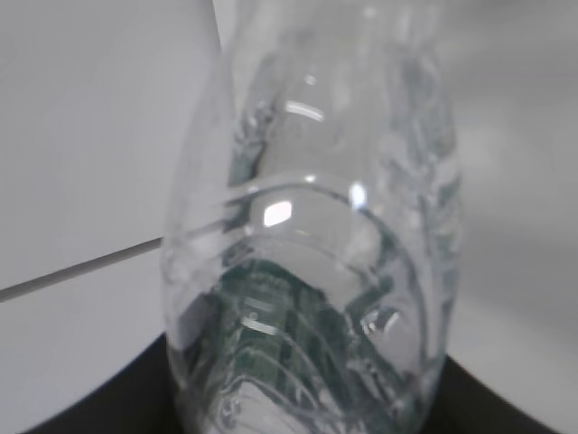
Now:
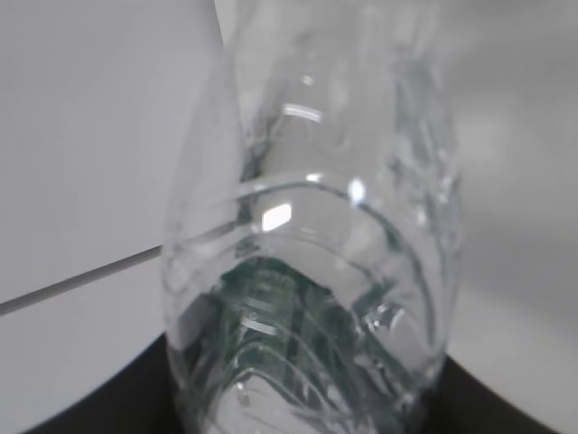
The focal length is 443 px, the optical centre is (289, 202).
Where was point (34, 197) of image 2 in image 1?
[32, 186]
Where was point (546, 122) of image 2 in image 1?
[545, 131]
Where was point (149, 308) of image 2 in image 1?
[143, 302]
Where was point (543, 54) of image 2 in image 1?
[544, 64]
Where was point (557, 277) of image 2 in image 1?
[550, 283]
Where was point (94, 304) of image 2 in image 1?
[88, 295]
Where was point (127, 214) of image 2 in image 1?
[125, 207]
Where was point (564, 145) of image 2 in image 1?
[562, 154]
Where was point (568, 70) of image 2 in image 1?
[568, 81]
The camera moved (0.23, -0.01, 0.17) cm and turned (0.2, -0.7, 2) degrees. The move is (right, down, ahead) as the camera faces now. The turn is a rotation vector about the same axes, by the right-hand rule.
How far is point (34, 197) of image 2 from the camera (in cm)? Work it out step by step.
Same point in image 1: (32, 186)
Lens distortion: small
Without the rotation = (32, 186) rotated by (-0.2, 0.7, -2) degrees = (39, 196)
Parallax in x = 39 - 34 = 5 px, too small to triangulate
Depth ≈ 30.9 cm
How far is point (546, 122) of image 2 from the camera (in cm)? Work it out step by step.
Same point in image 1: (545, 131)
Lens distortion: small
Without the rotation = (545, 131) rotated by (-0.2, 0.7, -2) degrees = (549, 123)
Parallax in x = 549 - 546 = 3 px, too small to triangulate
Depth ≈ 19.0 cm
